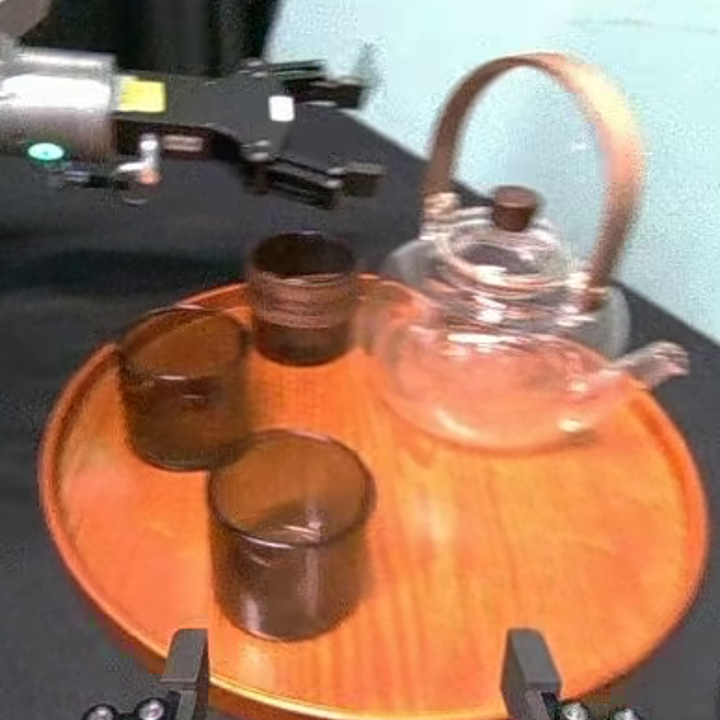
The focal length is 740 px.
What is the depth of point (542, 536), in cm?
34.7
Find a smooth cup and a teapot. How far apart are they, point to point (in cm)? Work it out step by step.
Smooth cup: pixel (293, 499), depth ≈ 33.1 cm
Teapot: pixel (490, 335), depth ≈ 36.0 cm
Difference across the image ≈ 12.3 cm
Depth difference = 36.0 − 33.1 = 2.9 cm
Total distance = √(difference across the image² + depth difference²) = √(12.3² + 2.9²) = 12.6 cm
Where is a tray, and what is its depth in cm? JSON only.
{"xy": [577, 542], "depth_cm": 34.5}
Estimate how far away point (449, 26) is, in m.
0.695
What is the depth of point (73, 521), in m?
0.338
